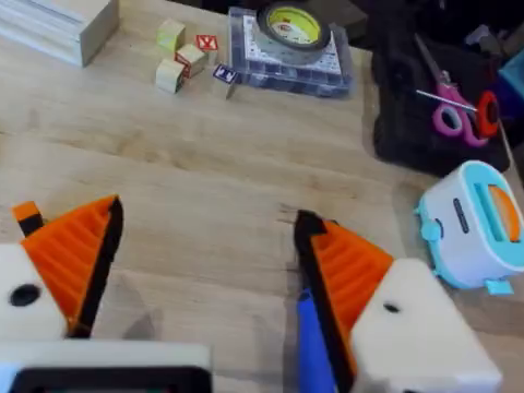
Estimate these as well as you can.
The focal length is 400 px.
(1) From end to end, how long is the toy toaster at (475, 233)?
A. 99 mm
B. 140 mm
C. 50 mm
D. 71 mm
Solution: B
(2) Give me the depth of the toy toaster at (475, 233).
A. 197 mm
B. 426 mm
C. 625 mm
D. 290 mm
Solution: B
